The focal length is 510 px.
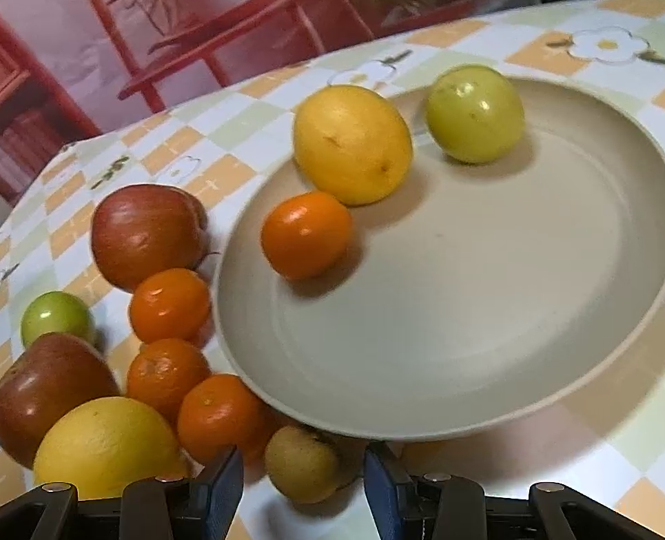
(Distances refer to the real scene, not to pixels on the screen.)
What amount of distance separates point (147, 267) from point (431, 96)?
0.532 ft

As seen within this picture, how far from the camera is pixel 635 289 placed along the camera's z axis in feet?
0.496

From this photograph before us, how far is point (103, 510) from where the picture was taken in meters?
0.081

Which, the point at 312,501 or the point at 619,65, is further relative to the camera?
the point at 619,65

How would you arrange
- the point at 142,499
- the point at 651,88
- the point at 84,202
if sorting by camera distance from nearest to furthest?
the point at 142,499, the point at 651,88, the point at 84,202

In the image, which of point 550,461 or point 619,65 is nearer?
point 550,461

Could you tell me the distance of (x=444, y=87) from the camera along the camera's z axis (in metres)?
0.223

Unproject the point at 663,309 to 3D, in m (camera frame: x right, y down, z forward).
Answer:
(0.118, 0.010, 0.156)

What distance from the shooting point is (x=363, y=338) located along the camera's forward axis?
20.1 cm

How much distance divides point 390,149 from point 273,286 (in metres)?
0.082

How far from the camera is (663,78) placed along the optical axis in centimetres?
23.6

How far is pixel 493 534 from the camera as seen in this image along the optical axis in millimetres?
82

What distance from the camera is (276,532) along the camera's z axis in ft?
0.535

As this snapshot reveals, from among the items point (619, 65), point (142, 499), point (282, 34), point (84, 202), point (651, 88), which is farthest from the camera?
point (282, 34)

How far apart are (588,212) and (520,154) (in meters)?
0.051

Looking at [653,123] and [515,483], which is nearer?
[515,483]

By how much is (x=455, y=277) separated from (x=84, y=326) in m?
0.201

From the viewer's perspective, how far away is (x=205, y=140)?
1.339ft

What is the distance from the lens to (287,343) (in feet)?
0.697

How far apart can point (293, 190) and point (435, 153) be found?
0.076 metres

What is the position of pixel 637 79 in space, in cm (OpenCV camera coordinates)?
(17.5, -11.5, 24.4)

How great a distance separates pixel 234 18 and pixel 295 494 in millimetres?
878

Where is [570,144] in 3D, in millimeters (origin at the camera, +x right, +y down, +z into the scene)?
(110, -60, 216)
